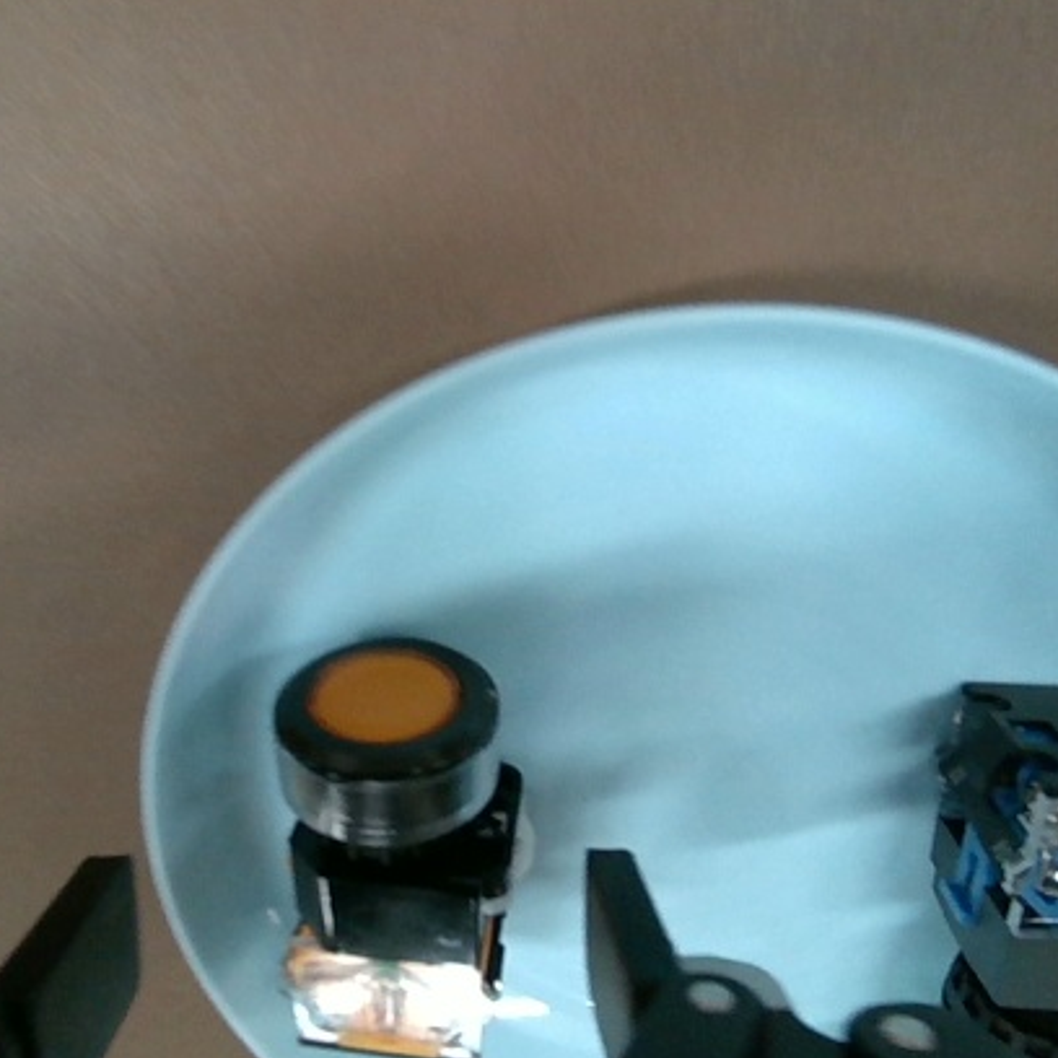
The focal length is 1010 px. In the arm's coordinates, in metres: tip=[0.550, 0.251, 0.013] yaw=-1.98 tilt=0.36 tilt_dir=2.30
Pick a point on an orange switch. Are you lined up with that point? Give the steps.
Orange switch: at (387, 836)
Going straight down, the gripper lands at: (365, 894)
Gap right in the image ≈ 0.007 m
Gap up in the image ≈ 0.022 m
Image right, in the arm's axes = (cos(yaw), sin(yaw)) = (cos(-1.98), sin(-1.98)) = (-0.398, -0.917)
Image up, in the arm's axes = (-sin(yaw), cos(yaw)) = (0.917, -0.398)
Move = gap right · image right + gap up · image up = 0.007 · (-0.398, -0.917) + 0.022 · (0.917, -0.398) = (0.017, -0.015) m
New position = tip + move = (0.550, 0.251) + (0.017, -0.015) = (0.567, 0.236) m
Distance to move = √(0.017² + (-0.015)²) = 0.023 m
Lined up (within 0.02 m)? 0.023 ≥ 0.02, so no
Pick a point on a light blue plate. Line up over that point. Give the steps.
Light blue plate: at (758, 553)
Going straight down, the gripper lands at: (365, 894)
Gap right in the image ≈ 0.059 m
Gap up in the image ≈ 0.054 m
Image right, in the arm's axes = (cos(yaw), sin(yaw)) = (cos(-1.98), sin(-1.98)) = (-0.398, -0.917)
Image up, in the arm's axes = (-sin(yaw), cos(yaw)) = (0.917, -0.398)
Move = gap right · image right + gap up · image up = 0.059 · (-0.398, -0.917) + 0.054 · (0.917, -0.398) = (0.026, -0.076) m
New position = tip + move = (0.550, 0.251) + (0.026, -0.076) = (0.576, 0.175) m
Distance to move = √(0.026² + (-0.076)²) = 0.080 m
Lined up before the move (within 0.02 m)? 0.080 ≥ 0.02, so no
